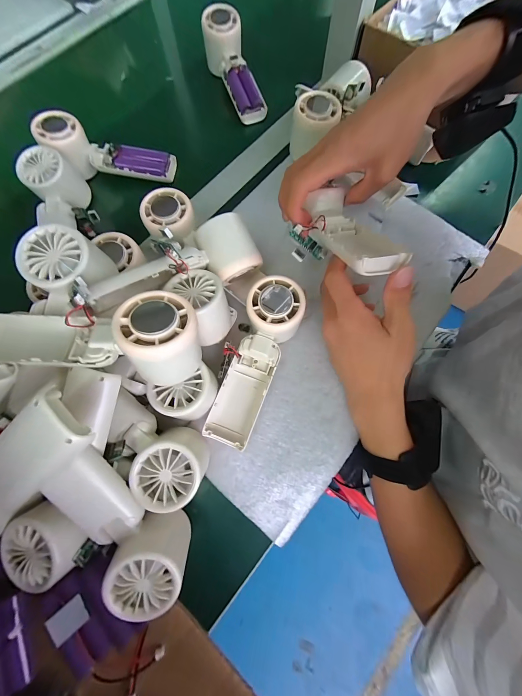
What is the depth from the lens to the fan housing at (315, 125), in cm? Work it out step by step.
Edges: (289, 153), (340, 103)
Physical span across the view: about 8.9 cm
Apparent span = sqrt((340 - 289)^2 + (153 - 103)^2) = 71 px
Focal length: about 260 px
Distance from the camera = focal length * physical span / apparent span = 260 * 8.9 / 71 = 32.6 cm
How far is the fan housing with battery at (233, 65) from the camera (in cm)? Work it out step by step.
Edges: (212, 4), (249, 125)
Physical span across the view: about 19.2 cm
Apparent span = sqrt((249 - 212)^2 + (125 - 4)^2) = 127 px
Distance from the camera = focal length * physical span / apparent span = 260 * 19.2 / 127 = 39.3 cm
